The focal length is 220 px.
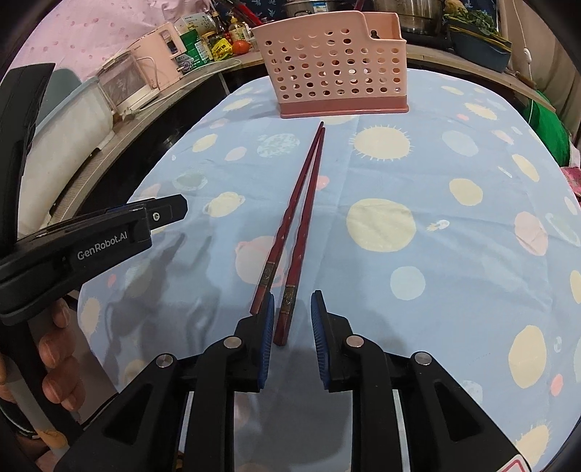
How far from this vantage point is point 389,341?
116mm

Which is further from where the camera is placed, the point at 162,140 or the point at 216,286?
the point at 162,140

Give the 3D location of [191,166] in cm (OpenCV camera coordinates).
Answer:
(-14.1, -10.9, 28.0)

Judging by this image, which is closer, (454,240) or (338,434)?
(338,434)

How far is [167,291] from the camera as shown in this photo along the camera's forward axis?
175mm

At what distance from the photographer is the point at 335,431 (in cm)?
9.4

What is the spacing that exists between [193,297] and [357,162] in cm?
19.2

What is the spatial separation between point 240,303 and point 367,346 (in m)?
0.103

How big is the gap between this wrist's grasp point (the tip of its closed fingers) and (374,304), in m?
0.051

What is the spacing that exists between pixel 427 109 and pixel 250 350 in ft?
1.137

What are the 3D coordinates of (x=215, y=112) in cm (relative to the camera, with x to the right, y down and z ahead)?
(-16.0, -27.7, 39.4)

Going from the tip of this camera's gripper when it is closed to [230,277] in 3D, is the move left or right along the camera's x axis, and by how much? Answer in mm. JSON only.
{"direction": "left", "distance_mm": 49}

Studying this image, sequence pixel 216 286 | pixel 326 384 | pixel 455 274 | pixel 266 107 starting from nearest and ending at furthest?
pixel 326 384, pixel 455 274, pixel 216 286, pixel 266 107

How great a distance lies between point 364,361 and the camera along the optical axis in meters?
0.066

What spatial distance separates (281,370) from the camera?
0.122m

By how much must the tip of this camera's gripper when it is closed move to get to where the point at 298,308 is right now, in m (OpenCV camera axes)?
(0.003, 0.005, 0.013)

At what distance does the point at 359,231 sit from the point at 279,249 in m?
0.062

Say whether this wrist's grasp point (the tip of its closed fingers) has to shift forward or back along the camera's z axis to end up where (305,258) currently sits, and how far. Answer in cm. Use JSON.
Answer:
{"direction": "forward", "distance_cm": 3.1}

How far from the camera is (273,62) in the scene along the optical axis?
22.0cm

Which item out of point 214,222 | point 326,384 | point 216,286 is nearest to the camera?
point 326,384

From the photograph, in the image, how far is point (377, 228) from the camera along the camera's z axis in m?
0.159

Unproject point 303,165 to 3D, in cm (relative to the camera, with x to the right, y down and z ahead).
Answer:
(1.1, -7.8, 21.6)

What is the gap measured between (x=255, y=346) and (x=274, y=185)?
16.4cm

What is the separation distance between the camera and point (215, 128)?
331 millimetres

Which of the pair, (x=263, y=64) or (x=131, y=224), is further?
(x=263, y=64)

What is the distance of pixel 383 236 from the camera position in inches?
6.09

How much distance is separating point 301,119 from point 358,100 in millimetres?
83
